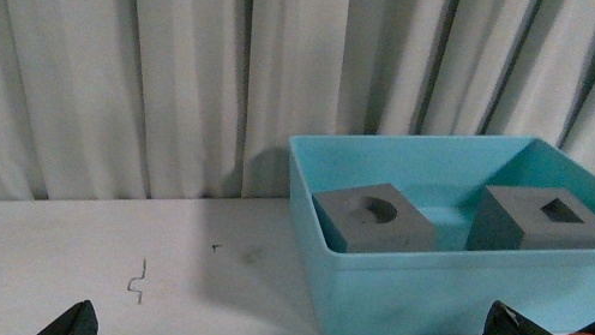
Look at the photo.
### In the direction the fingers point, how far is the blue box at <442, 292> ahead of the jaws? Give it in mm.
Estimated 230 millimeters.

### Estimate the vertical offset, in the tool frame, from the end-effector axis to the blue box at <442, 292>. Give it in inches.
The gripper should go 7.5 inches down.

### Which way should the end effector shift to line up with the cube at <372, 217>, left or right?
The answer is right.

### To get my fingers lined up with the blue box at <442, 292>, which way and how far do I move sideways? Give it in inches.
6.4 inches right, roughly.

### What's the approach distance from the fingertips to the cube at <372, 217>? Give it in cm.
Close to 32.7 centimeters.

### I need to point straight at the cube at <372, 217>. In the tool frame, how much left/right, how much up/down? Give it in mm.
The gripper should go 125 millimeters right and 178 millimeters down.

